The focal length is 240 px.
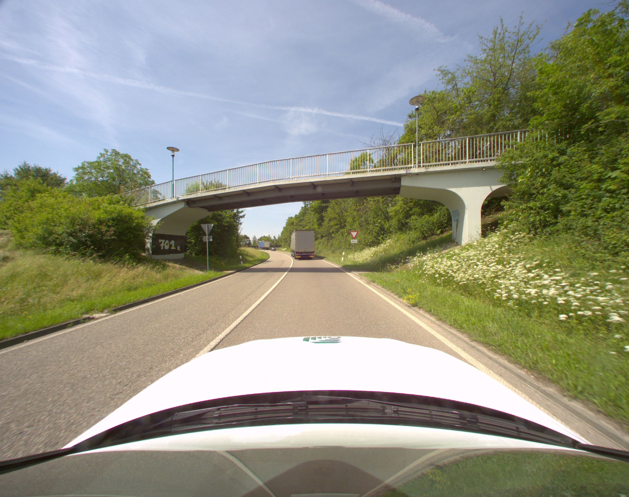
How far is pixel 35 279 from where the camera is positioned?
7679 mm

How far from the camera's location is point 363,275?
11.7 metres

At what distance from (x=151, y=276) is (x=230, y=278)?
3642 mm

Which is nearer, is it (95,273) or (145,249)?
(95,273)

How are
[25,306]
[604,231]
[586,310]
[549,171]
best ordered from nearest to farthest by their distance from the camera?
[586,310], [604,231], [25,306], [549,171]

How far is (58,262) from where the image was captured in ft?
30.3

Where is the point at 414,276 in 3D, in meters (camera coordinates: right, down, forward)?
(3.96, 1.19, 9.78)

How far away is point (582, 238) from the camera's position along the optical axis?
5.47 meters

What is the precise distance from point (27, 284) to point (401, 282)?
11.7 meters

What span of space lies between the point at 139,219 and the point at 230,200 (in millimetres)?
5144

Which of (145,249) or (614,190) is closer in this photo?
(614,190)

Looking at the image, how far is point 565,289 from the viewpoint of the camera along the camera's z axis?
14.3ft

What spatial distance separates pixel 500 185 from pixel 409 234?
804 centimetres

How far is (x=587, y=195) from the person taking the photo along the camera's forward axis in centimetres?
597

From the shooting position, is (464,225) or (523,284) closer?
(523,284)

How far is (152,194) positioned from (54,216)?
6.58m

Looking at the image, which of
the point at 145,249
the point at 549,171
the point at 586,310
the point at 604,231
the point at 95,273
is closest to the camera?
the point at 586,310

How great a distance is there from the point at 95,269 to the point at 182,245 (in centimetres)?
1054

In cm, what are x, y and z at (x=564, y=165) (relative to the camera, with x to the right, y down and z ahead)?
(733, -239, 702)

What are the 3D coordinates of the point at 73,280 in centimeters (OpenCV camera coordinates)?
(-849, 115, 814)

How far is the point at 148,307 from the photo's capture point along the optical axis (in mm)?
6736

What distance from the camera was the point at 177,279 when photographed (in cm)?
1254

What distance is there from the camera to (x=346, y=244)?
111 ft
